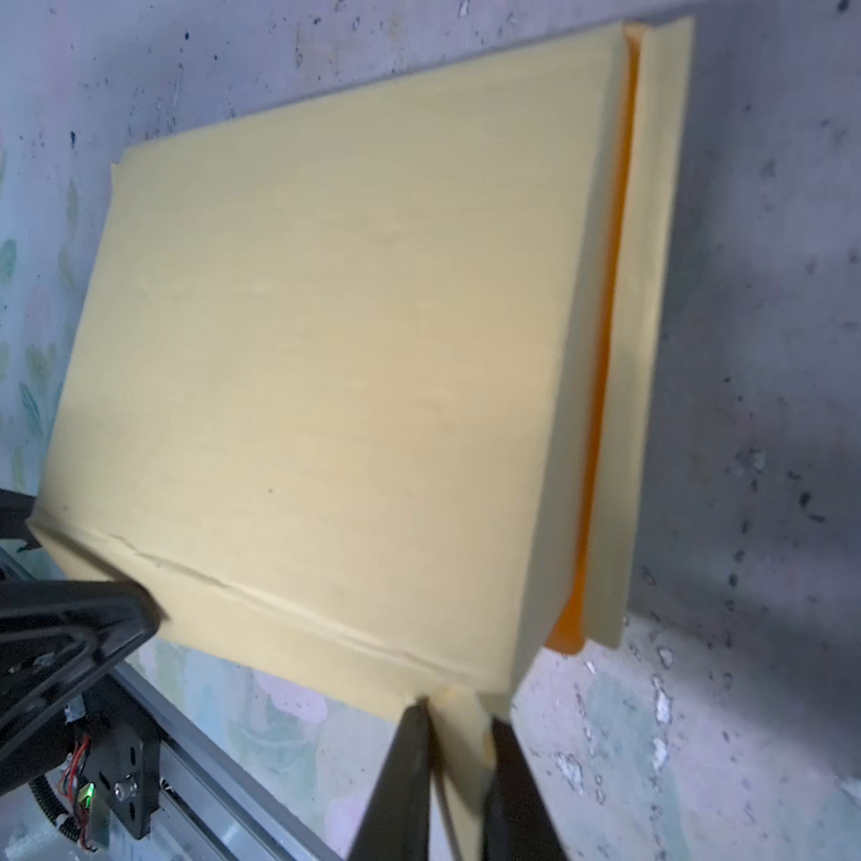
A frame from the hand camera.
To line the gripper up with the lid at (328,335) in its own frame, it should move 2.3 centimeters to the left and 6.2 centimeters up.
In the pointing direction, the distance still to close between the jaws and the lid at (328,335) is 3.9 centimeters.
